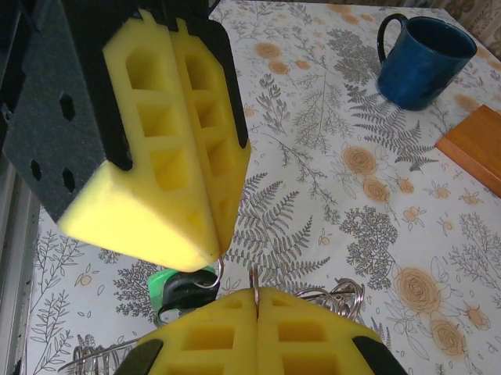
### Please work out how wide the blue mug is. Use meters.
About 0.121 metres

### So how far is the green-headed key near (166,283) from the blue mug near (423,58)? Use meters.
About 0.386 metres

